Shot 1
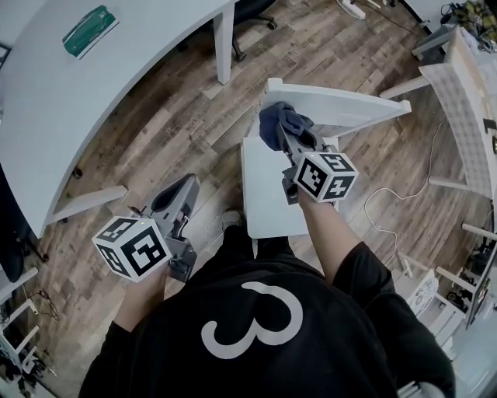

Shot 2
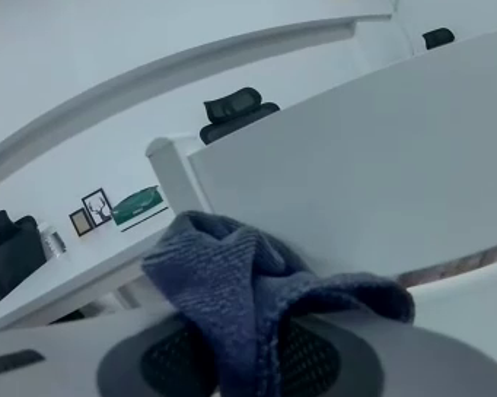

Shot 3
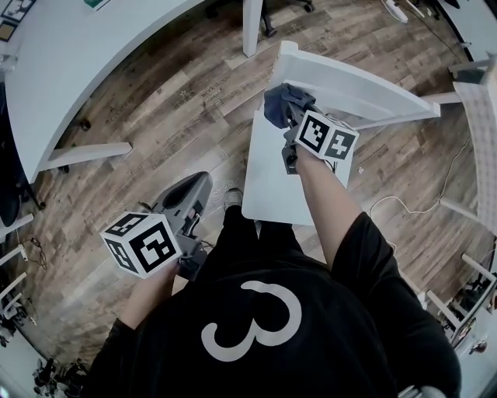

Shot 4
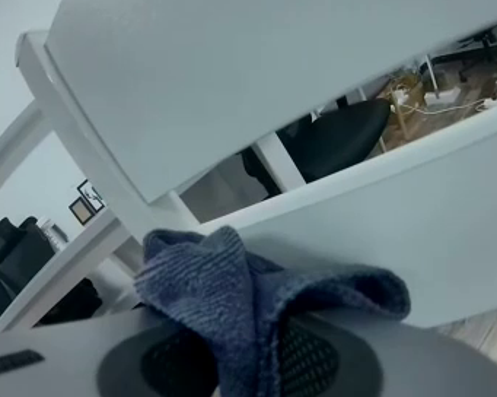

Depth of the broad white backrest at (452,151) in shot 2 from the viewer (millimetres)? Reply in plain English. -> Relative to the camera, the broad white backrest at (452,151) in shot 2 sits at a depth of 70mm.
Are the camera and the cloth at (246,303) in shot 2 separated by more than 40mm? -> Yes.
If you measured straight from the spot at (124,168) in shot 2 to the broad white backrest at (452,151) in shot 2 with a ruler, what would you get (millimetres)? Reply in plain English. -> The distance separating the spot at (124,168) in shot 2 and the broad white backrest at (452,151) in shot 2 is roughly 1460mm.
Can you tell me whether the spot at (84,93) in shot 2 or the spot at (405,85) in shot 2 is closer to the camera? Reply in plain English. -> Of the two, the spot at (84,93) in shot 2 and the spot at (405,85) in shot 2, the one nearest the camera is the spot at (405,85) in shot 2.
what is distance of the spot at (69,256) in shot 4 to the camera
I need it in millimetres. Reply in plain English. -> The spot at (69,256) in shot 4 sits 349mm from the camera.
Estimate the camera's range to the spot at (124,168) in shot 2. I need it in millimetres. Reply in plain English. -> Relative to the camera, the spot at (124,168) in shot 2 sits at a depth of 1250mm.
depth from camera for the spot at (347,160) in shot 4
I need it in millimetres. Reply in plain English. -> From the look of it, the spot at (347,160) in shot 4 is 651mm from the camera.
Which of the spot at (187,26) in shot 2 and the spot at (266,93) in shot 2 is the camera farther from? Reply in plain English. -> Comparing the spot at (266,93) in shot 2 and the spot at (187,26) in shot 2, the more distant object is the spot at (266,93) in shot 2.
